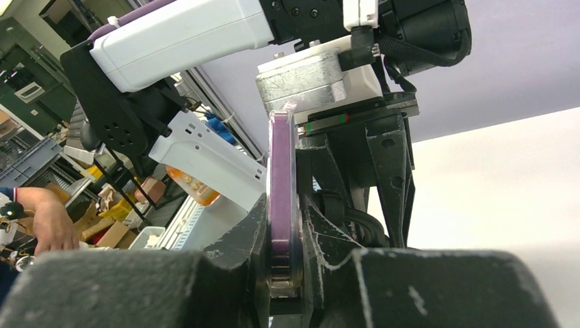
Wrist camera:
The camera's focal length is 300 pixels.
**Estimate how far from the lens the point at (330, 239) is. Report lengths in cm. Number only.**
8.6

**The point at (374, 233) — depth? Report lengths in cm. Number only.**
20.5

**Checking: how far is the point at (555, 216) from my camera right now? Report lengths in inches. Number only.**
14.6

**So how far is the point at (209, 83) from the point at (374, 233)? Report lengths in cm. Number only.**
59.0

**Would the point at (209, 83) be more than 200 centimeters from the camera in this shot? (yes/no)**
No

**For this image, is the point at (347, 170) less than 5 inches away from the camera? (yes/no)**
No

